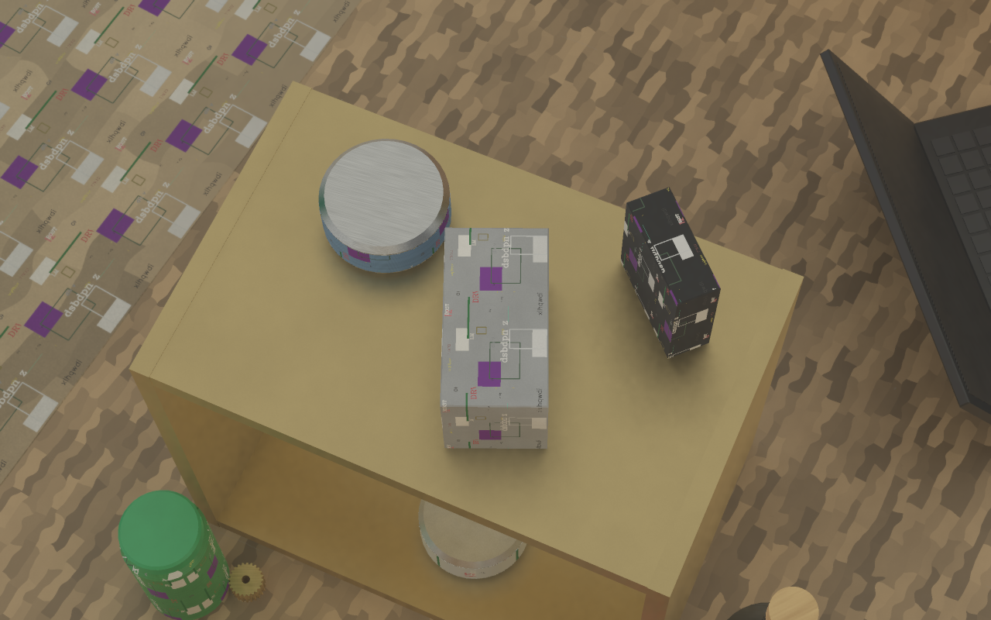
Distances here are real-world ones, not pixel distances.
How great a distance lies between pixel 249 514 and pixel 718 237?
45.1 centimetres

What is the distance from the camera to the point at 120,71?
8.739 ft

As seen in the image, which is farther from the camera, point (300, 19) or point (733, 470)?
point (300, 19)

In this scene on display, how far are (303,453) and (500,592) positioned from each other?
19.2 cm

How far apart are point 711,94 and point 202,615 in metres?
0.620

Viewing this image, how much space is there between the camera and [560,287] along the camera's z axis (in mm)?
1219

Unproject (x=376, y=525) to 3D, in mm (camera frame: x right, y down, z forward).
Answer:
(-92, 167, 1456)

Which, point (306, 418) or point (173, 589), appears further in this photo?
point (173, 589)

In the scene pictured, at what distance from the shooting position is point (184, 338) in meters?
1.208

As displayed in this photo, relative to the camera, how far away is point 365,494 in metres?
1.467

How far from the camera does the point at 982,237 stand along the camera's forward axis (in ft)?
5.099

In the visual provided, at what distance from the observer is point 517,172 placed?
1255 millimetres

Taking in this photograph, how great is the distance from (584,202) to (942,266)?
35.0cm

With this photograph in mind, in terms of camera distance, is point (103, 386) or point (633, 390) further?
point (103, 386)

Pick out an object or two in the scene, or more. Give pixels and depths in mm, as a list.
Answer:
- jar [173, 555]: 1327 mm
- can [385, 205]: 1207 mm

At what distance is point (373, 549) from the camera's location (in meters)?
1.448

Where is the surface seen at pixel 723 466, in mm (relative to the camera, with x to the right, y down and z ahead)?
(141, 97, 1166)

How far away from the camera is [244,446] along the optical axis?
4.767 ft
